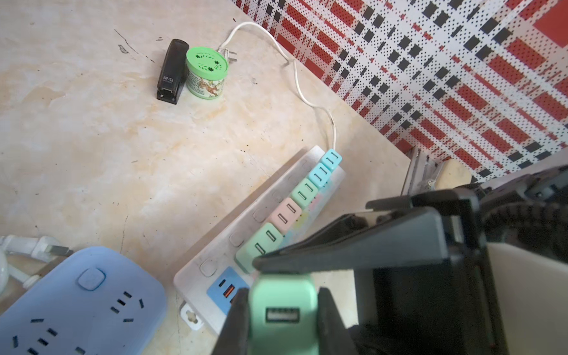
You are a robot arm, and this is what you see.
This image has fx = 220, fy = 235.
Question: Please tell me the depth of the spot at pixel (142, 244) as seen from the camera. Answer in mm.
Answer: ~243 mm

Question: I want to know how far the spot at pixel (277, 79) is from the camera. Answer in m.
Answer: ~0.516 m

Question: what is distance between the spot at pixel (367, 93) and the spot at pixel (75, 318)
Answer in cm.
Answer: ~69.0 cm

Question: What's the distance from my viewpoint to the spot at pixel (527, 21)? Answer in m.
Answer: ~0.407 m

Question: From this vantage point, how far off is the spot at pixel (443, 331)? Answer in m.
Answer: ~0.094 m

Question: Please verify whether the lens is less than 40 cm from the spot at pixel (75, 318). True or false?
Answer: True

